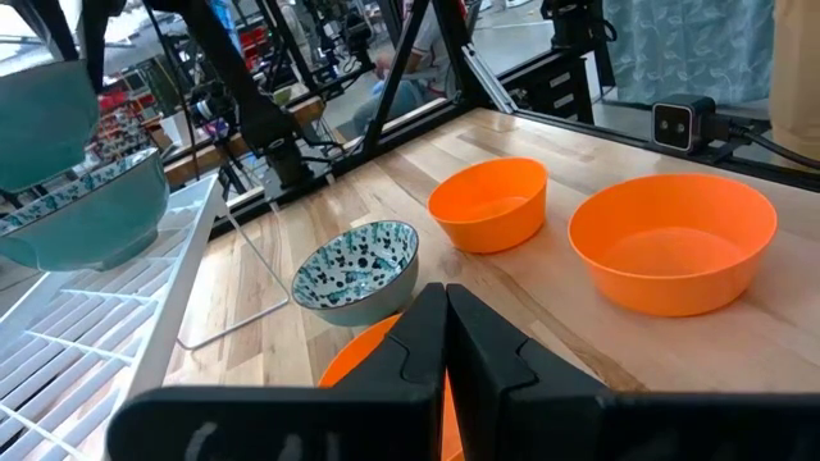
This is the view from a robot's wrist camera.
hand move to the rack @ (115,315): left: 17.6 cm, down: 6.5 cm and forward: 10.2 cm
the orange mini bowl @ (673,231) lateral side: right
estimated depth of the near-edge bowl @ (86,228): 25.3 cm
the near-edge bowl @ (86,228) horizontal side vs hand: left
